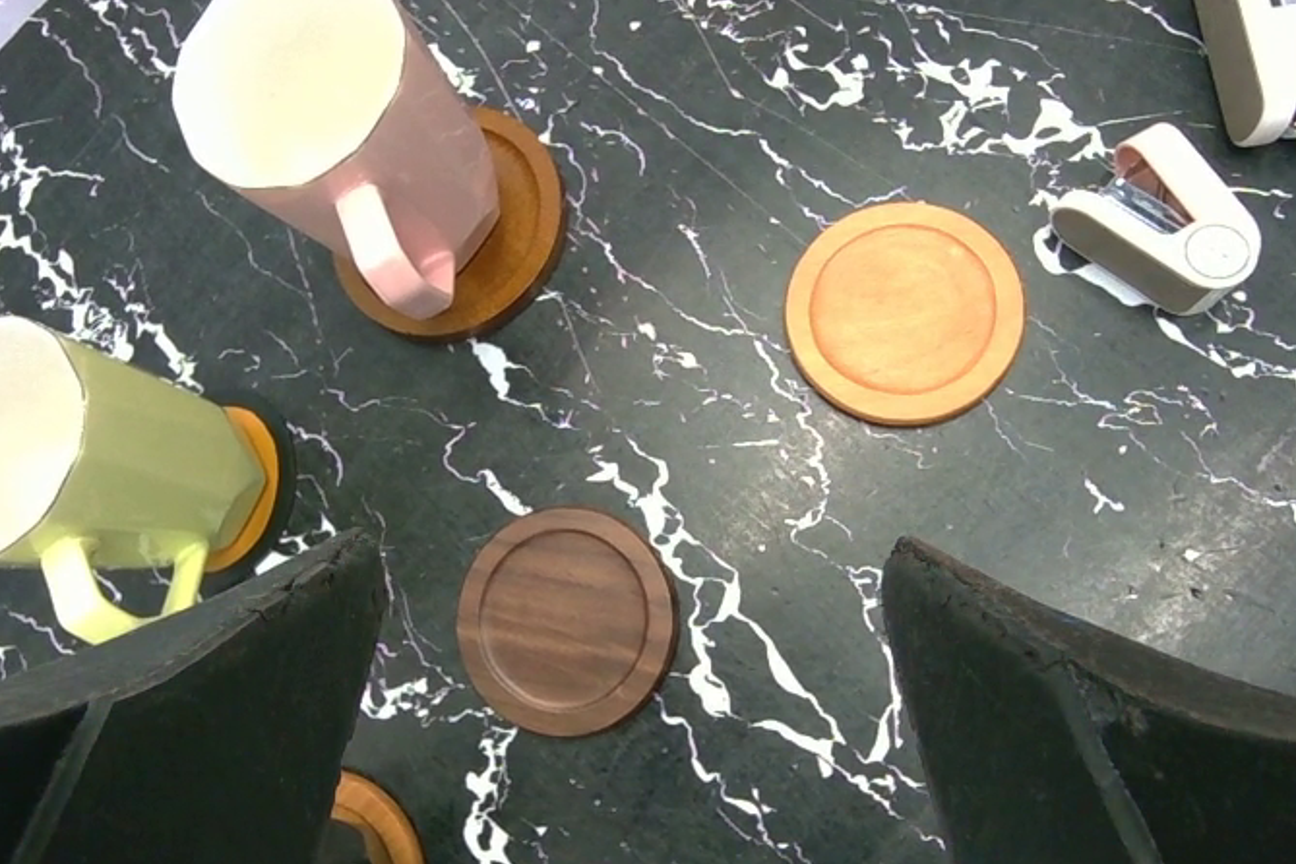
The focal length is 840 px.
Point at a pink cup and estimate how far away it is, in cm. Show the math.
Pixel: (330, 126)
Edge pixels: (281, 219), (418, 33)
Apparent size = sqrt((418 - 281)^2 + (219 - 33)^2) = 231 px
Physical size: about 7.4 cm
Depth = focal length * physical size / apparent size = 840 * 7.4 / 231 = 26.9 cm
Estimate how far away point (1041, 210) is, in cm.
32.7
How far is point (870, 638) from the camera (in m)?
0.310
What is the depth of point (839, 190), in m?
0.346
